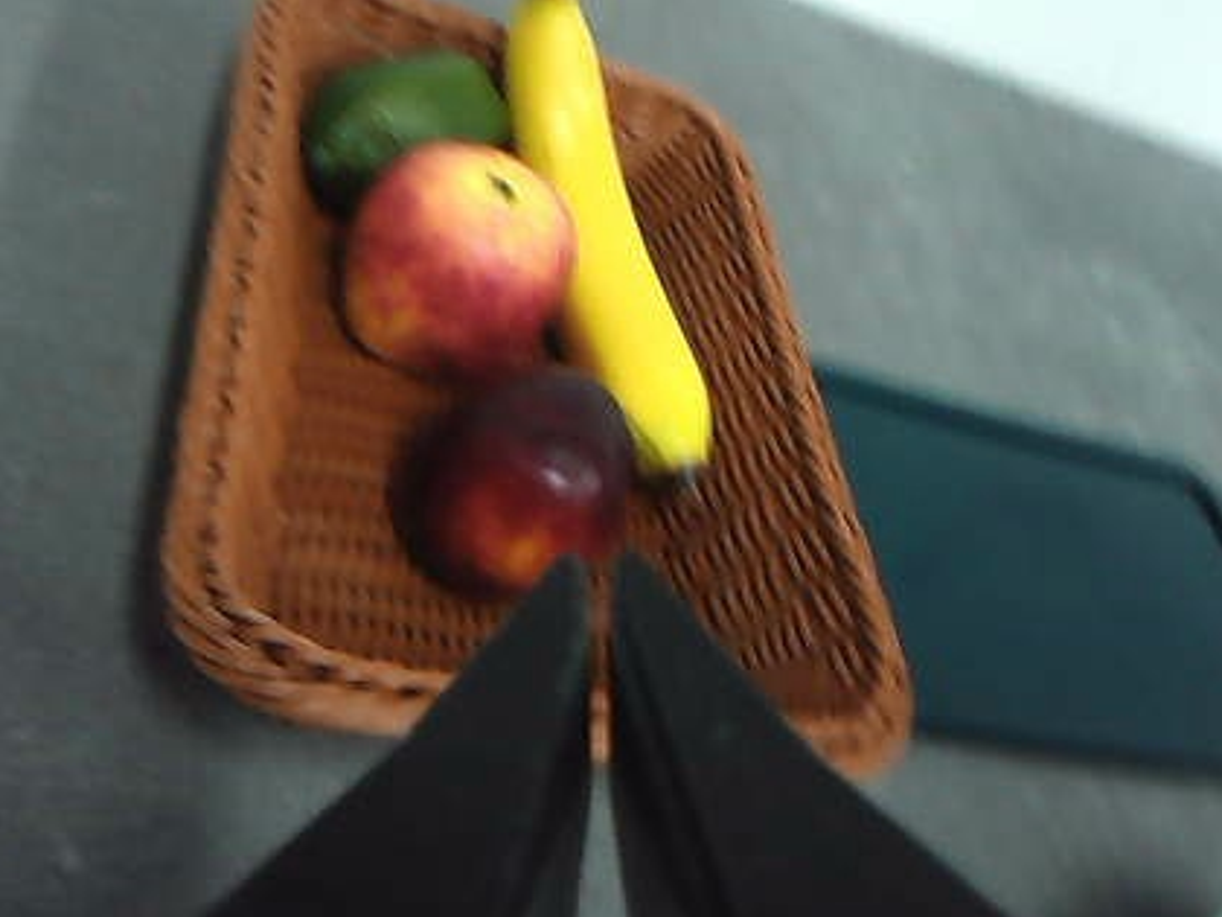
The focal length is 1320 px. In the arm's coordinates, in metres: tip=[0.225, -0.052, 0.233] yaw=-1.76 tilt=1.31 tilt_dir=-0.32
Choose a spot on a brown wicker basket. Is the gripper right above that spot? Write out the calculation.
Brown wicker basket: at (298, 595)
Spot straight below the gripper: below the picture
Error right in the picture ≈ 0.000 m
Error up in the picture ≈ 0.148 m
Picture right, in the arm's axes = (cos(yaw), sin(yaw)) = (cos(-1.76), sin(-1.76)) = (-0.188, -0.982)
Picture up, in the arm's axes = (-sin(yaw), cos(yaw)) = (0.982, -0.188)
Move = error right × picture right + error up × picture up = 0.000 × (-0.188, -0.982) + 0.148 × (0.982, -0.188) = (0.145, -0.028) m
Target = tip + move = (0.225, -0.052) + (0.145, -0.028) = (0.370, -0.080) m
Length of the move = √(0.145² + (-0.028)²) = 0.148 m
Lined up (within 0.02 m)? 0.148 ≥ 0.02, so no
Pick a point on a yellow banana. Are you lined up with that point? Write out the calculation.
Yellow banana: at (621, 330)
Spot straight below the gripper: below the picture
Error right in the picture ≈ 0.077 m
Error up in the picture ≈ 0.249 m
Picture right, in the arm's axes = (cos(yaw), sin(yaw)) = (cos(-1.76), sin(-1.76)) = (-0.188, -0.982)
Picture up, in the arm's axes = (-sin(yaw), cos(yaw)) = (0.982, -0.188)
Move = error right × picture right + error up × picture up = 0.077 × (-0.188, -0.982) + 0.249 × (0.982, -0.188) = (0.230, -0.122) m
Target = tip + move = (0.225, -0.052) + (0.230, -0.122) = (0.455, -0.174) m
Length of the move = √(0.230² + (-0.122)²) = 0.260 m
Lined up (within 0.02 m)? 0.260 ≥ 0.02, so no
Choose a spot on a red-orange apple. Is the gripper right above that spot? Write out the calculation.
Red-orange apple: at (458, 243)
Spot straight below the gripper: below the picture
Error right in the picture ≈ 0.014 m
Error up in the picture ≈ 0.232 m
Picture right, in the arm's axes = (cos(yaw), sin(yaw)) = (cos(-1.76), sin(-1.76)) = (-0.188, -0.982)
Picture up, in the arm's axes = (-sin(yaw), cos(yaw)) = (0.982, -0.188)
Move = error right × picture right + error up × picture up = 0.014 × (-0.188, -0.982) + 0.232 × (0.982, -0.188) = (0.225, -0.057) m
Target = tip + move = (0.225, -0.052) + (0.225, -0.057) = (0.450, -0.109) m
Length of the move = √(0.225² + (-0.057)²) = 0.232 m
Lined up (within 0.02 m)? 0.232 ≥ 0.02, so no
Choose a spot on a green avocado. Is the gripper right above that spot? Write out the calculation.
Green avocado: at (376, 112)
Spot straight below the gripper: below the picture
Error right in the picture ≈ -0.017 m
Error up in the picture ≈ 0.298 m
Picture right, in the arm's axes = (cos(yaw), sin(yaw)) = (cos(-1.76), sin(-1.76)) = (-0.188, -0.982)
Picture up, in the arm's axes = (-sin(yaw), cos(yaw)) = (0.982, -0.188)
Move = error right × picture right + error up × picture up = -0.017 × (-0.188, -0.982) + 0.298 × (0.982, -0.188) = (0.296, -0.039) m
Target = tip + move = (0.225, -0.052) + (0.296, -0.039) = (0.521, -0.091) m
Length of the move = √(0.296² + (-0.039)²) = 0.299 m
Lined up (within 0.02 m)? 0.299 ≥ 0.02, so no
